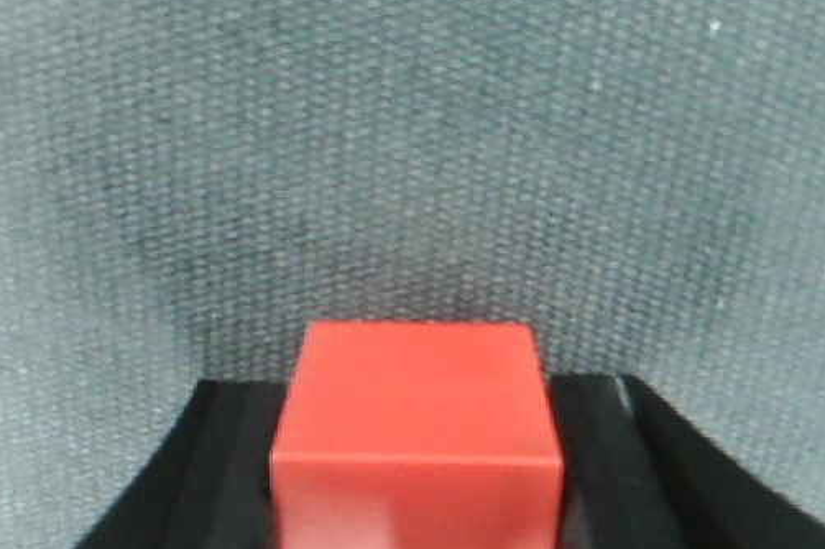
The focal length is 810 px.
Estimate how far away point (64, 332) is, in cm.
12.4
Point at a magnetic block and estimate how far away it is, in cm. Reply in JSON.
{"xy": [416, 457], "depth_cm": 9.2}
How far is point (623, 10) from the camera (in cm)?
10.5
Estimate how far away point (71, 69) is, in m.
0.110
